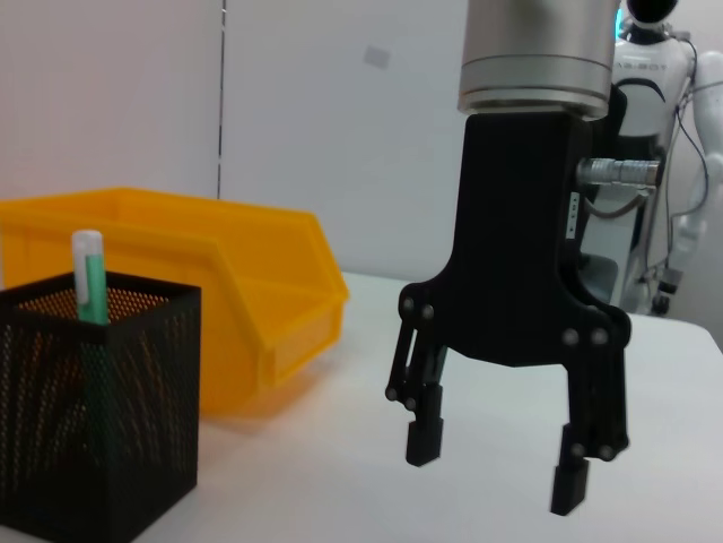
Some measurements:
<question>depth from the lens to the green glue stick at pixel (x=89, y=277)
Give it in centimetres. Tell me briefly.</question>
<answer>34.4 centimetres.</answer>
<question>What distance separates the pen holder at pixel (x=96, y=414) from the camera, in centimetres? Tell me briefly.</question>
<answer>28.8 centimetres, roughly.</answer>
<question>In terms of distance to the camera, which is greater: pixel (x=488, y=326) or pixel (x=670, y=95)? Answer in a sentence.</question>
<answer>Pixel (x=670, y=95) is the more distant one.</answer>
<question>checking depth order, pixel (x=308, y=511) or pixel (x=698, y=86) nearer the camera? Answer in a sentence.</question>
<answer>I'd say pixel (x=308, y=511).</answer>
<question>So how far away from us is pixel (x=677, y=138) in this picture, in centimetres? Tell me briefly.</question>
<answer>228.3 centimetres or so.</answer>
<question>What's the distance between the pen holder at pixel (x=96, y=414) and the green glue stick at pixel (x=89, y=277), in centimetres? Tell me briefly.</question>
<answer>About 8.3 centimetres, straight-line.</answer>
